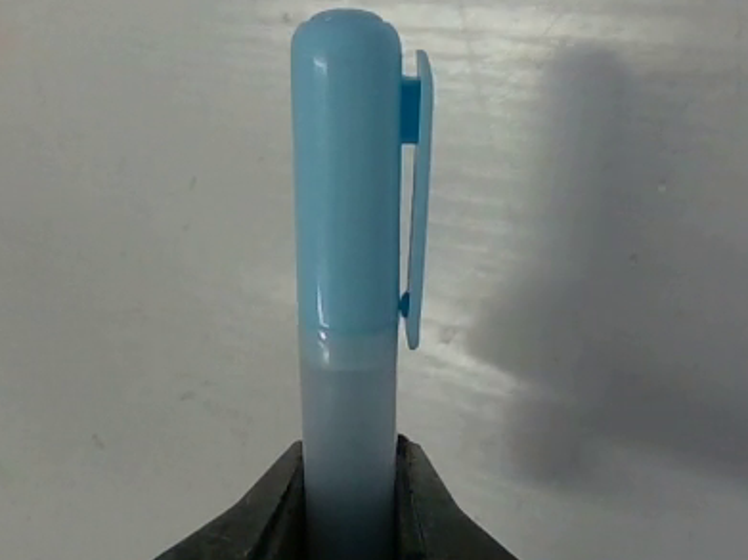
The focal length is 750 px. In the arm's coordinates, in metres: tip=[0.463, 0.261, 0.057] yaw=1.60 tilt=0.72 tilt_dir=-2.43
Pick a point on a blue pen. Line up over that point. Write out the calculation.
Blue pen: pixel (349, 400)
Going straight down, the gripper lands at: (441, 395)
Error right in the image: about 0.020 m (measured in the arm's xy plane; from this camera angle, the point appears left of the landing spot)
Error up in the image: about 0.027 m
Image right, in the arm's axes = (cos(yaw), sin(yaw)) = (cos(1.60), sin(1.60)) = (-0.029, 1.000)
Image up, in the arm's axes = (-sin(yaw), cos(yaw)) = (-1.000, -0.029)
Move = error right * image right + error up * image up = 0.020 * (-0.029, 1.000) + 0.027 * (-1.000, -0.029) = (-0.028, 0.019) m
Target = tip + move = (0.463, 0.261) + (-0.028, 0.019) = (0.435, 0.280) m
Length of the move = sqrt((-0.028)^2 + 0.019^2) = 0.034 m
Lined up already (within 0.02 m)? 0.034 >= 0.02, so no
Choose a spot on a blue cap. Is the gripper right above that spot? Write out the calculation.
Blue cap: pixel (349, 161)
Going straight down, the gripper lands at: (441, 395)
Error right in the image: about 0.021 m (measured in the arm's xy plane; from this camera angle, the point appears left of the landing spot)
Error up in the image: about 0.059 m
Image right, in the arm's axes = (cos(yaw), sin(yaw)) = (cos(1.60), sin(1.60)) = (-0.029, 1.000)
Image up, in the arm's axes = (-sin(yaw), cos(yaw)) = (-1.000, -0.029)
Move = error right * image right + error up * image up = 0.021 * (-0.029, 1.000) + 0.059 * (-1.000, -0.029) = (-0.060, 0.019) m
Target = tip + move = (0.463, 0.261) + (-0.060, 0.019) = (0.403, 0.280) m
Length of the move = sqrt((-0.060)^2 + 0.019^2) = 0.063 m
Lined up (within 0.02 m)? 0.063 >= 0.02, so no
